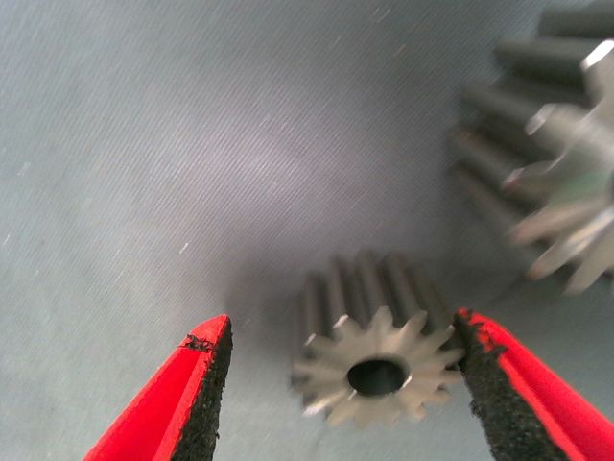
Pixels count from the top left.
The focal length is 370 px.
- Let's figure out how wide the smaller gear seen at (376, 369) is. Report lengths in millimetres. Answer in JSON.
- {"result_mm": 37}
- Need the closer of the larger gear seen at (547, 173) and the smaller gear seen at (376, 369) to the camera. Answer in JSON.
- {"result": "larger gear"}
